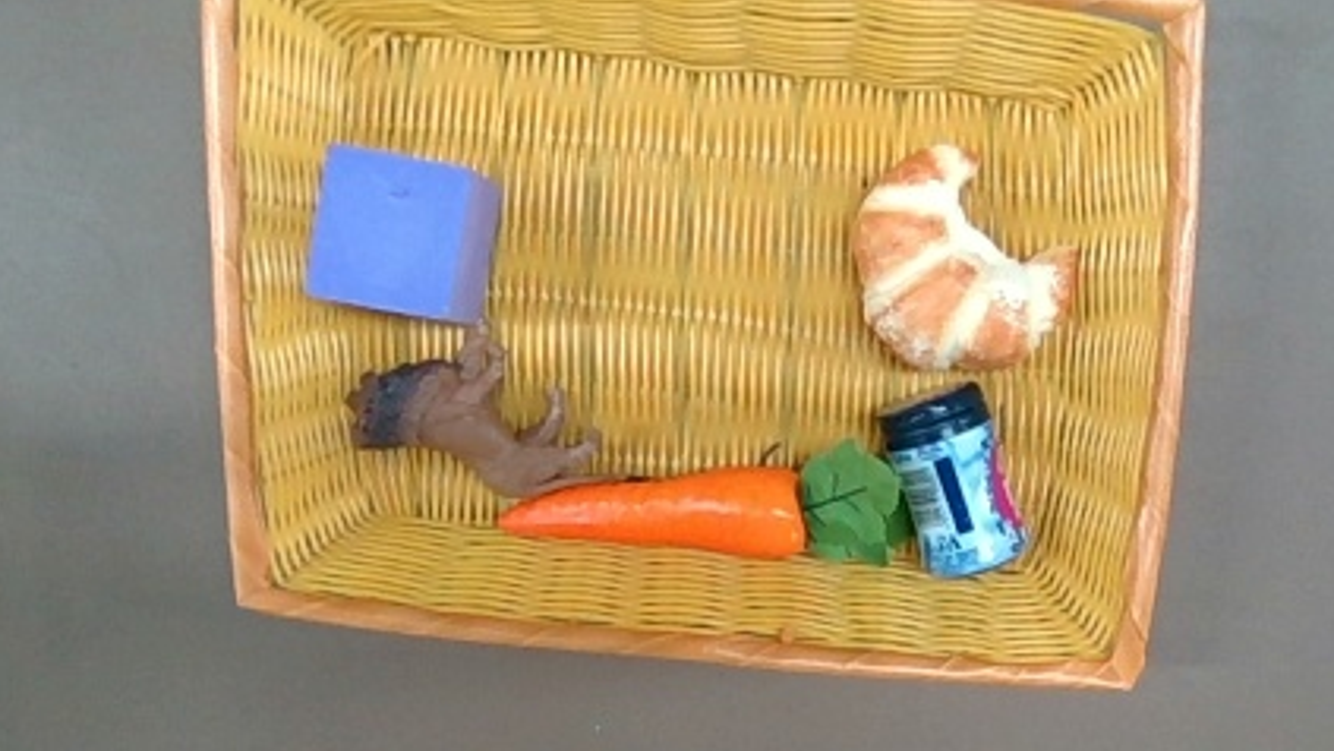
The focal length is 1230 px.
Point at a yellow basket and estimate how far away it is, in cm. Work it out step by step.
Pixel: (682, 108)
Opposite edges: (216, 266), (1184, 340)
Span in the image = √((1184 − 216)² + (340 − 266)²) = 971 px
Actual span ≈ 39.1 cm
Distance = focal length × actual span / span in the image = 1230 × 39.1 / 971 = 49.5 cm
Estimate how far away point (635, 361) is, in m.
0.555
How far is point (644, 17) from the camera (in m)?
0.497
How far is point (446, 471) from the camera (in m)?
0.562
